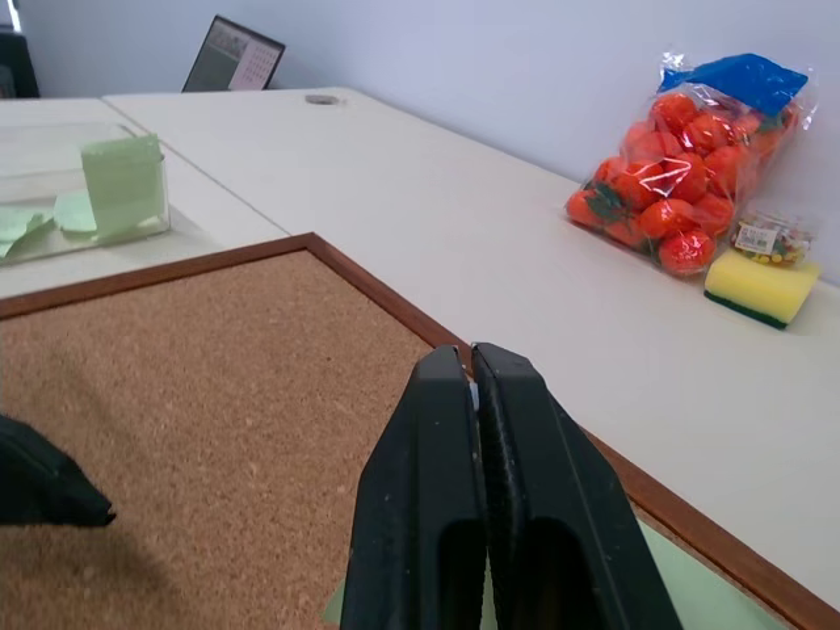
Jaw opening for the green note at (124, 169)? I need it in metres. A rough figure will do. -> Around 0.05 m, I'd say.
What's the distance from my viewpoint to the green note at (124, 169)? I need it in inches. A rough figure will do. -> 13 in, roughly.
